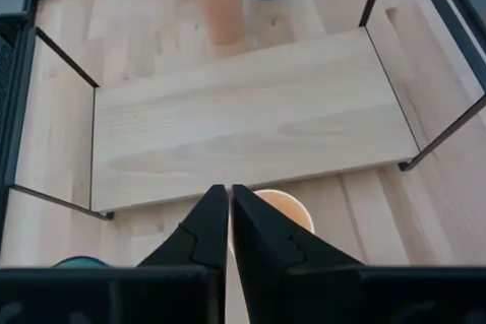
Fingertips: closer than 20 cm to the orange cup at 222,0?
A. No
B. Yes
A
